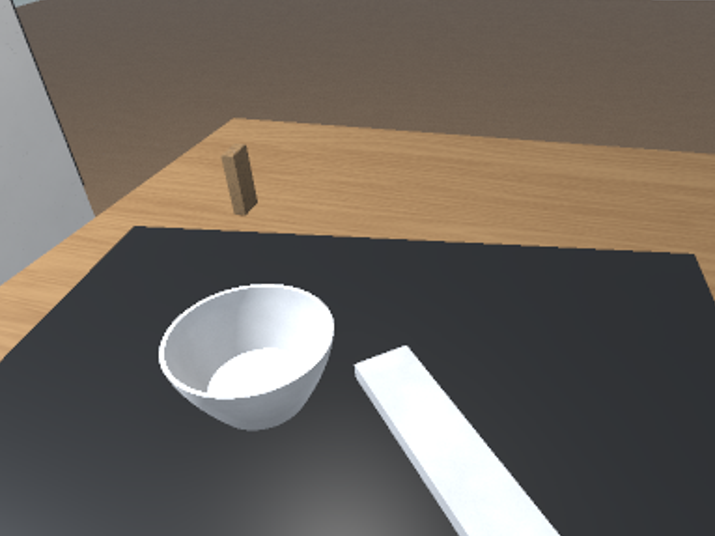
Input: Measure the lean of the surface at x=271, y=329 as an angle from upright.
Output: roughly 25°
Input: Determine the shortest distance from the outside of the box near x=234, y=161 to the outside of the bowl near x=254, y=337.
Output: roughly 165 mm
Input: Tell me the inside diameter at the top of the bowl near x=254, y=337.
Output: roughly 82 mm
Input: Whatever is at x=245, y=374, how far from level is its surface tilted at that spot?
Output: roughly 0°
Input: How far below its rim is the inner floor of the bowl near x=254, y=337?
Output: roughly 34 mm
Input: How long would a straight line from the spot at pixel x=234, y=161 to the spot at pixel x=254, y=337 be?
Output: roughly 180 mm
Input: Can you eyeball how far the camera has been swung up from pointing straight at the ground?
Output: roughly 56°
